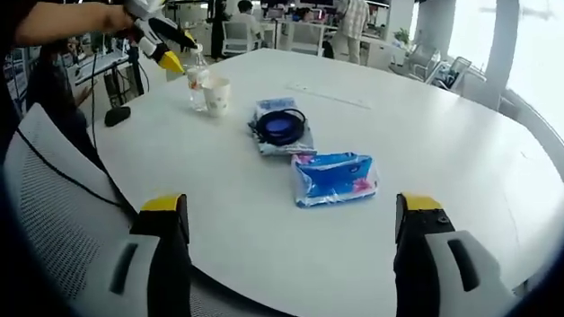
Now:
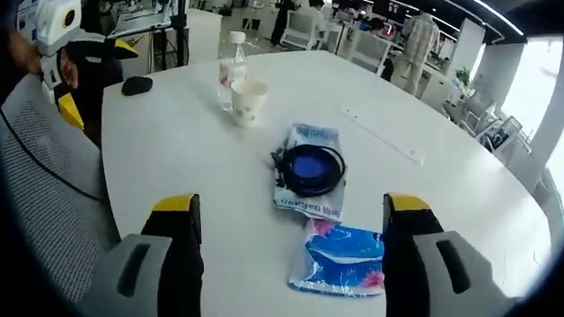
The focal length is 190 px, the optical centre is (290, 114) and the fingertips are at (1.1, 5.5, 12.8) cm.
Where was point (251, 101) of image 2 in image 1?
[220, 93]
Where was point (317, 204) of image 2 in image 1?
[294, 145]
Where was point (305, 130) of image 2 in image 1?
[267, 104]
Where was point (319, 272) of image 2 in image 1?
[314, 187]
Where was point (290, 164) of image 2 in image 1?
[265, 126]
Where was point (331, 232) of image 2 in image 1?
[313, 160]
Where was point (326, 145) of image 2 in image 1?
[287, 108]
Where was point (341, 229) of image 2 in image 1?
[320, 157]
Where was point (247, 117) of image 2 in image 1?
[220, 106]
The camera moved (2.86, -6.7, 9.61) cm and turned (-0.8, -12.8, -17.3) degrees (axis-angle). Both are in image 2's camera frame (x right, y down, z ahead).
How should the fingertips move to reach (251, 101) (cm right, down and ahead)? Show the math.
Same point in image 1: (220, 93)
Lens distortion: too large to triangulate
Depth by eye: about 34.9 cm
Right of the camera: about -7.4 cm
Down from the camera: about -2.4 cm
Offset = (right, down, depth) - fingertips = (-7.4, -2.4, 34.9) - (1.1, 5.5, 12.8) = (-8.5, -7.9, 22.1) cm
Between the fingers? no
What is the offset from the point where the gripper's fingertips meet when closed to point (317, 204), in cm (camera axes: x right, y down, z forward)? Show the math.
Same point in image 1: (294, 145)
Lens distortion: too large to triangulate
Depth by eye: about 25.6 cm
Right of the camera: about 4.0 cm
Down from the camera: about 13.2 cm
Offset = (right, down, depth) - fingertips = (4.0, 13.2, 25.6) - (1.1, 5.5, 12.8) = (2.9, 7.7, 12.8) cm
Between the fingers? no
